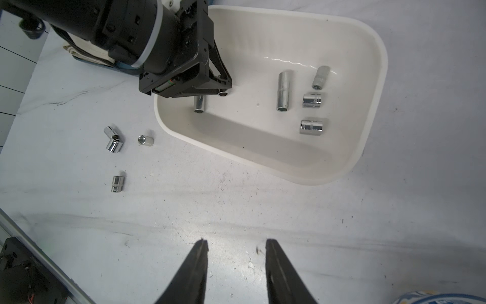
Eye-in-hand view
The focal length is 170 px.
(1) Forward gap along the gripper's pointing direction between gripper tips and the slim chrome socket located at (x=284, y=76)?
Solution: approx. 7.7 inches
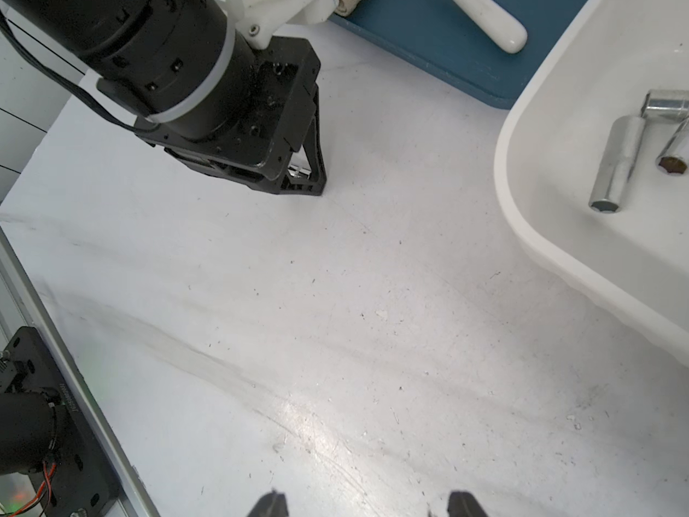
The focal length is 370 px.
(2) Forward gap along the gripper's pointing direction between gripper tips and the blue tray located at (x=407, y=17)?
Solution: approx. 11.1 inches
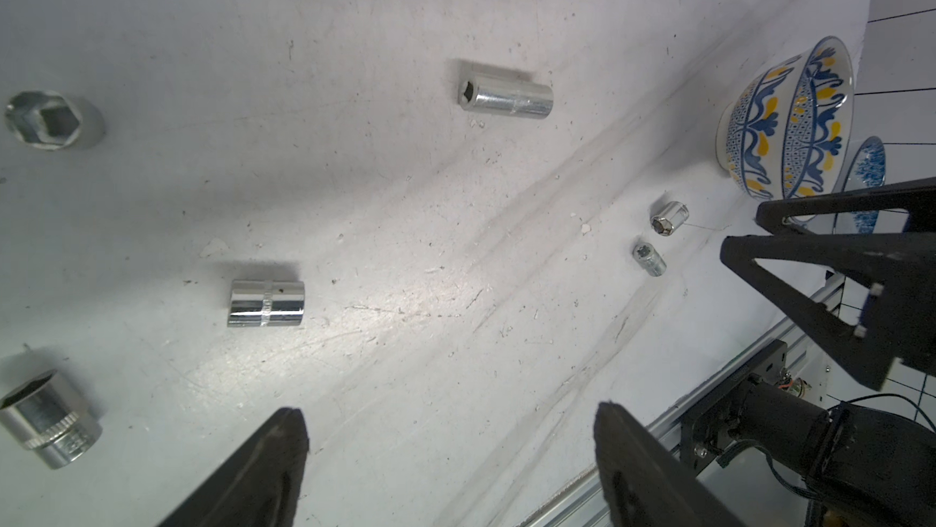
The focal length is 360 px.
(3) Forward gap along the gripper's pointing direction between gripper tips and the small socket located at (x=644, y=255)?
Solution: approx. 6.4 inches
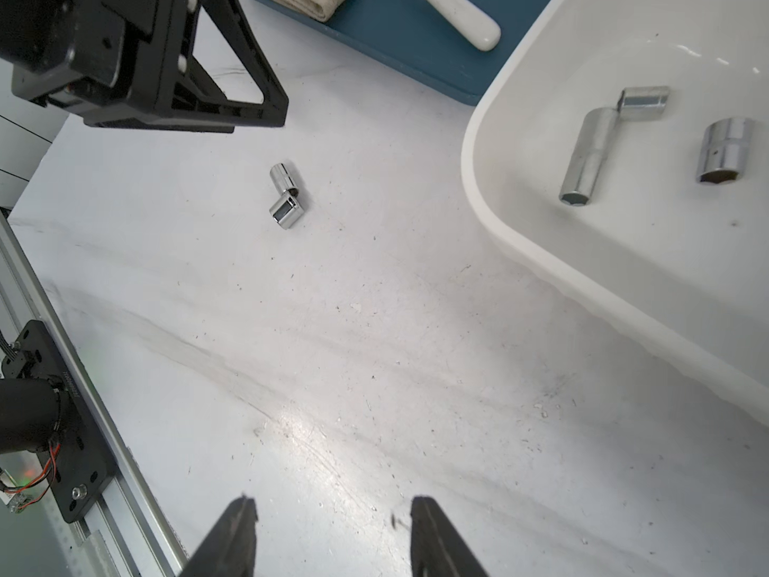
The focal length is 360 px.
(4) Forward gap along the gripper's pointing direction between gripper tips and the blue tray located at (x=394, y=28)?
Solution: approx. 11.0 inches
